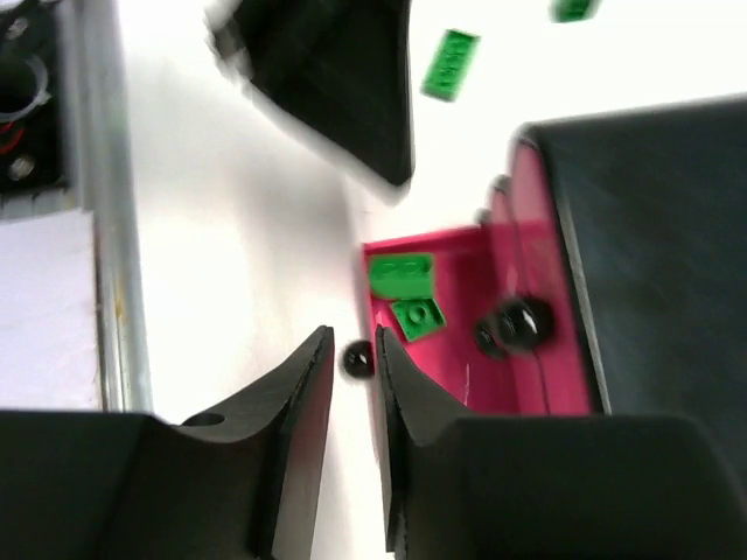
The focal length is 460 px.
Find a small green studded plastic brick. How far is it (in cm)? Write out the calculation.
Pixel: (418, 315)
Edges: (399, 324), (438, 306)
Apparent size = sqrt((438 - 399)**2 + (324 - 306)**2) = 43 px
Physical size ~ 3.3 cm
Distance = focal length * physical size / apparent size = 460 * 3.3 / 43 = 35.3 cm
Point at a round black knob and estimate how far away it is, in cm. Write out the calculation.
Pixel: (525, 317)
Edges: (497, 324), (552, 324)
Apparent size = 552 - 497 = 55 px
Physical size ~ 2.4 cm
Distance = focal length * physical size / apparent size = 460 * 2.4 / 55 = 20.1 cm
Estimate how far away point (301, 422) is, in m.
0.078
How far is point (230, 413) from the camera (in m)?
0.079
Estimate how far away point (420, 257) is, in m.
0.342
